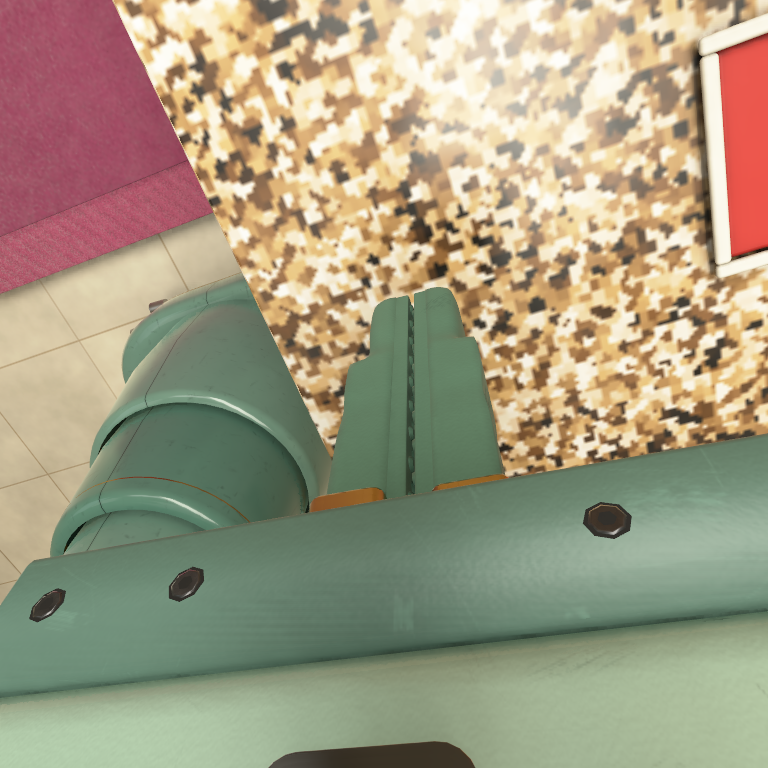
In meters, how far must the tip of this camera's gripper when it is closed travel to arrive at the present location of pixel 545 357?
0.080

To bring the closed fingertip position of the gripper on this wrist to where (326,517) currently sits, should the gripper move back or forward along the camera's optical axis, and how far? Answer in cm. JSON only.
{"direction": "back", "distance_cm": 8.2}

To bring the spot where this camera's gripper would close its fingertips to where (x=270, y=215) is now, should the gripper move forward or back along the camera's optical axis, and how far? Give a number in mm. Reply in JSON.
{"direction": "forward", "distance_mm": 39}

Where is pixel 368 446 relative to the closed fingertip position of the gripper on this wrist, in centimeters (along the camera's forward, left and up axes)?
(-5.4, 1.3, -2.8)

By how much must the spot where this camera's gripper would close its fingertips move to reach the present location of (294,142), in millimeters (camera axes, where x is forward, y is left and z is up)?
(28, 40, 64)

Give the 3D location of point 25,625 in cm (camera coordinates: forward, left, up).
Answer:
(6.9, 4.6, -3.1)

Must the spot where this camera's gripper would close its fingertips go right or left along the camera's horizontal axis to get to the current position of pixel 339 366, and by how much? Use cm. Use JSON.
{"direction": "left", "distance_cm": 2.8}

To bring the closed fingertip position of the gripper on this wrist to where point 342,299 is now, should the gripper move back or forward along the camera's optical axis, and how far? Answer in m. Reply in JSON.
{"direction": "forward", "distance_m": 0.052}

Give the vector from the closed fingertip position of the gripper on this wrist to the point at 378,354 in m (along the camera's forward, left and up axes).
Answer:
(-0.029, 0.011, -0.010)

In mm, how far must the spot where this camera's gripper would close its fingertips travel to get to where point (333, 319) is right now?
64

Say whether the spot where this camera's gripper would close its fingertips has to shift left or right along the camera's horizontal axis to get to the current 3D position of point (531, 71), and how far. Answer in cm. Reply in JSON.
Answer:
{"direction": "right", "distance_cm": 3.6}

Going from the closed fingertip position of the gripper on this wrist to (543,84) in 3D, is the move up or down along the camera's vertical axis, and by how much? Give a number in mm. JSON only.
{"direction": "up", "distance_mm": 77}

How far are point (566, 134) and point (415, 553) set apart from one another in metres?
0.162

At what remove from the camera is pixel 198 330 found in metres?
0.780

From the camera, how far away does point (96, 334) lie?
1.209 meters

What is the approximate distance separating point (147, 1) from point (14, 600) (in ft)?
0.564

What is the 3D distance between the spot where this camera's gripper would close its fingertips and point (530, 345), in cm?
7.4

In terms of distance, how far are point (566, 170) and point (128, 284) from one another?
3.789 feet

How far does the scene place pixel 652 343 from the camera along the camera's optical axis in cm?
20.6

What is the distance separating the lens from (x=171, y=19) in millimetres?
165
